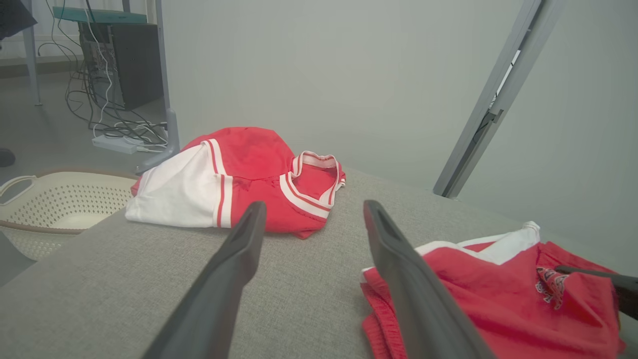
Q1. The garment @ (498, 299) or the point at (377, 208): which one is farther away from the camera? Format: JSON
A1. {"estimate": "garment @ (498, 299)"}

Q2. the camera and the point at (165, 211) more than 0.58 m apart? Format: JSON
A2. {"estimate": false}

